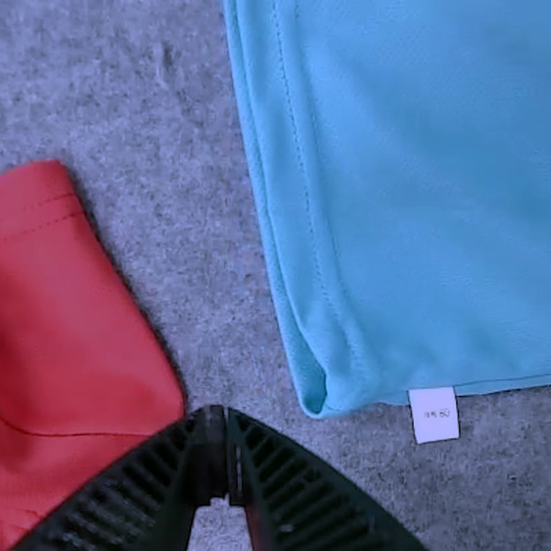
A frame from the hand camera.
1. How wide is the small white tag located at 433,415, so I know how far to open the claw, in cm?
1.5 cm
